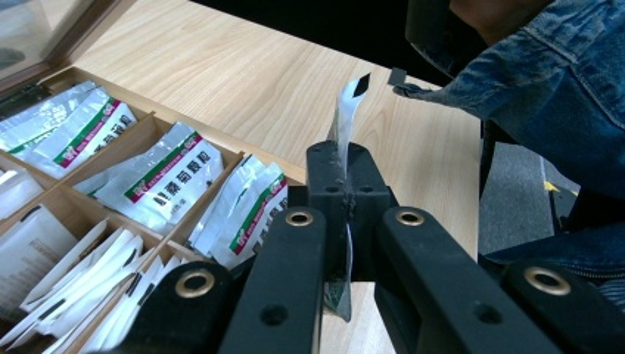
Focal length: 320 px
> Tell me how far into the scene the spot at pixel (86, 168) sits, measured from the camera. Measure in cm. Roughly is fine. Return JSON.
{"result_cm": 18}
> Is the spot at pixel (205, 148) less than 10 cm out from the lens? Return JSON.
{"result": false}
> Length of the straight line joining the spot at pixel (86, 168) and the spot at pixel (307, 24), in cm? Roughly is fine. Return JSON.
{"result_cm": 48}
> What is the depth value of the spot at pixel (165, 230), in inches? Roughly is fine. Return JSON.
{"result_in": 7}
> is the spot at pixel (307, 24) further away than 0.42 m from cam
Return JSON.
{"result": true}
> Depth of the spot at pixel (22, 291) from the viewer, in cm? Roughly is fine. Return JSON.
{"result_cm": 16}
